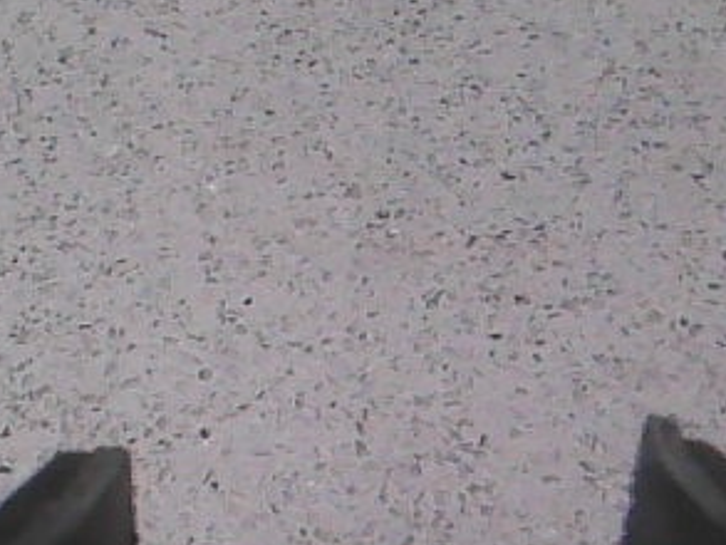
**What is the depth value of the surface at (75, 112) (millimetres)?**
297 millimetres

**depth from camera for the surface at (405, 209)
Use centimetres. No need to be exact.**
28 centimetres

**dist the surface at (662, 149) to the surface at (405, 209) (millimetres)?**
64 millimetres

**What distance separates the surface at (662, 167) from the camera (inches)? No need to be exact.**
11 inches

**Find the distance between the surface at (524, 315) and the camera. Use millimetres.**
264 millimetres

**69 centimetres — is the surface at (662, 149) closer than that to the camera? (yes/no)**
Yes

